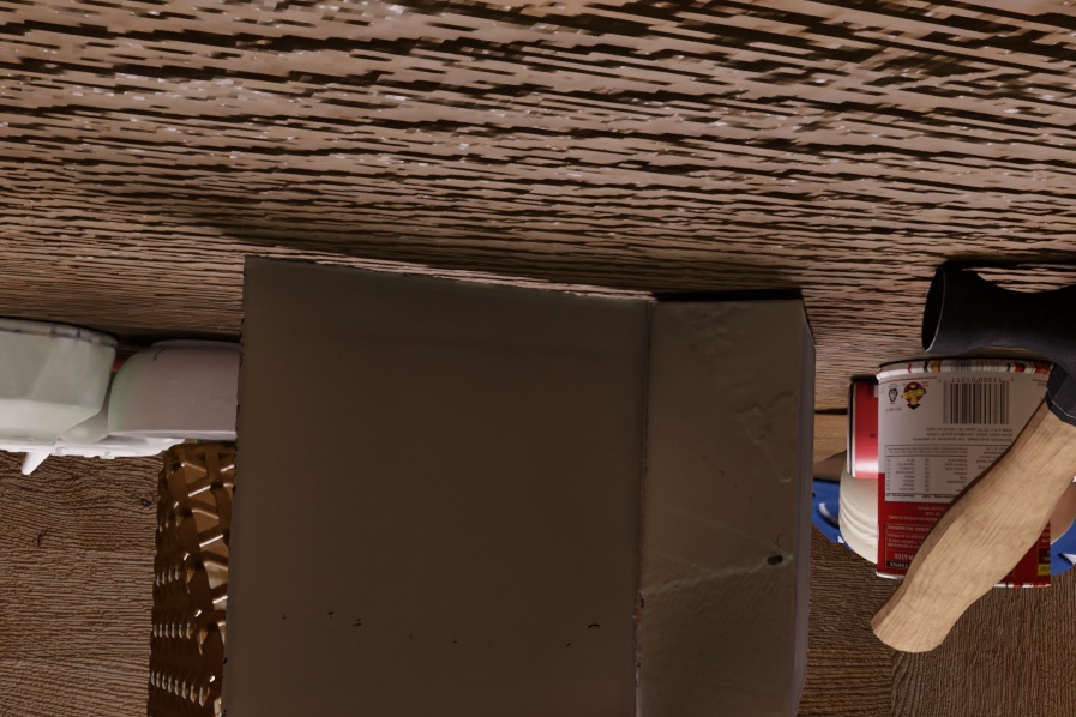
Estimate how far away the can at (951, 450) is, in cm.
60.4
